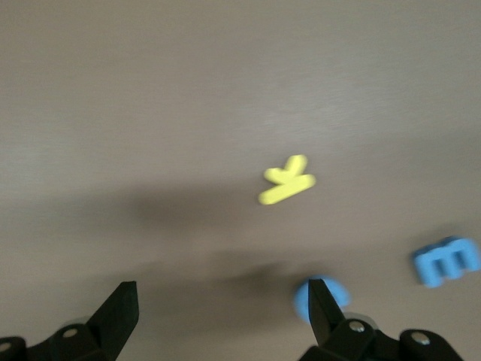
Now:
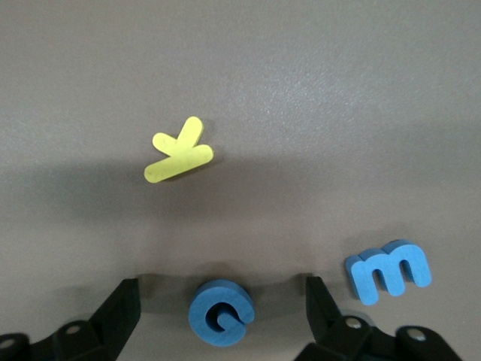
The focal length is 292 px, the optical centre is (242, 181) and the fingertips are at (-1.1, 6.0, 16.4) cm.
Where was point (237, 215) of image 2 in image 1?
[330, 224]
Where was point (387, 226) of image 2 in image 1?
[442, 225]
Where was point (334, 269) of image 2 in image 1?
[402, 261]
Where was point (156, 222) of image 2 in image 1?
[267, 233]
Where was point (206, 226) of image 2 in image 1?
[306, 234]
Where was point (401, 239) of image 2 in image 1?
[455, 235]
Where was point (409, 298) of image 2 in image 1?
[465, 280]
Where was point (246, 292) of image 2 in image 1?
[339, 282]
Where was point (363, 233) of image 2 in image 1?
[423, 232]
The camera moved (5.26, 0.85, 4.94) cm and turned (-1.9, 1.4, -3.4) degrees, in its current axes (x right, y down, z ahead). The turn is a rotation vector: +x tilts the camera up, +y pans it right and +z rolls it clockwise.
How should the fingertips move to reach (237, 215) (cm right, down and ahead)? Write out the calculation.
In image 1: (330, 224)
Lens distortion: small
Corrected for the turn = (330, 224) rotated by (1.9, -1.4, 3.4) degrees = (320, 219)
Parallax in x = 320 - 237 = 83 px
Pixels from centre = 320 - 242 = 78 px
Depth = (focal length · move right - pixels from centre · move ahead) / parallax = (292 · 5.26 - 78 · 4.94) / 83 = (1535.92 - 385.32) / 83 = 1150.6 / 83 = 13.9 cm
Right of the camera = (x - centre x) · depth / focal length = (237 - 242) · 13.9 / 292 = -0.2 cm
Down from the camera = (y - centre y) · depth / focal length = (215 - 181) · 13.9 / 292 = 1.6 cm
From the fingertips = (right, down, depth) - fingertips = (-0.2, 1.6, 13.9) - (-1.1, 6.0, 16.4) = (0.9, -4.4, -2.5) cm
Between the fingers? no
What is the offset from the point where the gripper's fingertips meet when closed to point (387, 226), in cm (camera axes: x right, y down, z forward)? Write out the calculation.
In image 1: (442, 225)
Lens distortion: small
Corrected for the turn = (442, 225) rotated by (1.9, -1.4, 3.4) degrees = (428, 226)
Parallax in x = 428 - 387 = 41 px
Pixels from centre = 428 - 242 = 186 px
Depth = (focal length · move right - pixels from centre · move ahead) / parallax = (292 · 5.26 - 186 · 4.94) / 41 = (1535.92 - 918.84) / 41 = 617.08 / 41 = 15.1 cm
Right of the camera = (x - centre x) · depth / focal length = (387 - 242) · 15.1 / 292 = 7.5 cm
Down from the camera = (y - centre y) · depth / focal length = (226 - 181) · 15.1 / 292 = 2.3 cm
From the fingertips = (right, down, depth) - fingertips = (7.5, 2.3, 15.1) - (-1.1, 6.0, 16.4) = (8.6, -3.7, -1.3) cm
Between the fingers? no
